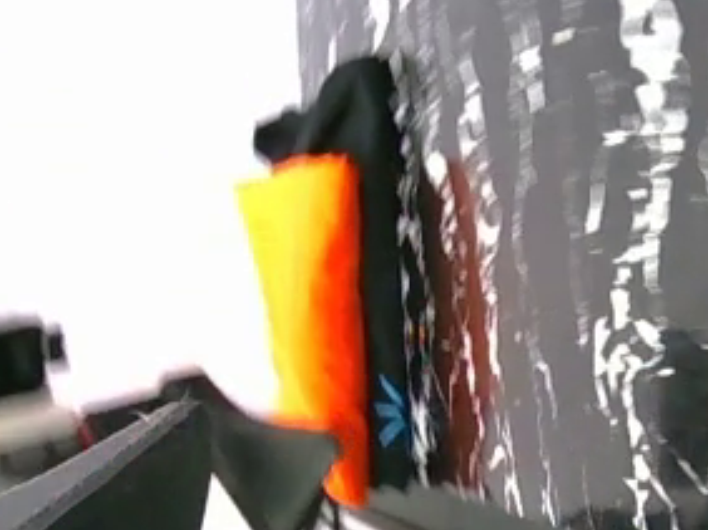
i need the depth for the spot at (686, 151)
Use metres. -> That's 0.301 metres.
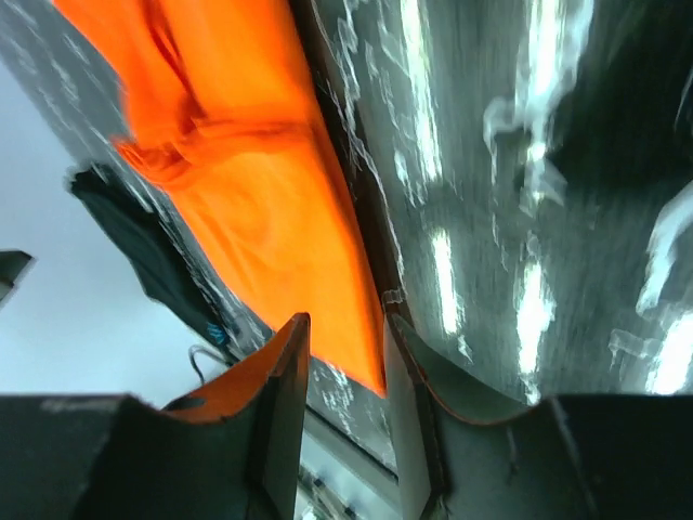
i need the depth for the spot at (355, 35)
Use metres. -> That's 0.147 metres.
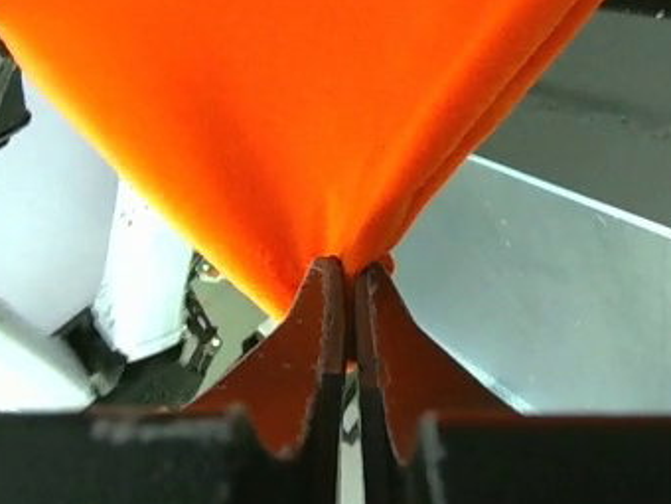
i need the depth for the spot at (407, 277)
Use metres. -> That's 0.790 metres.
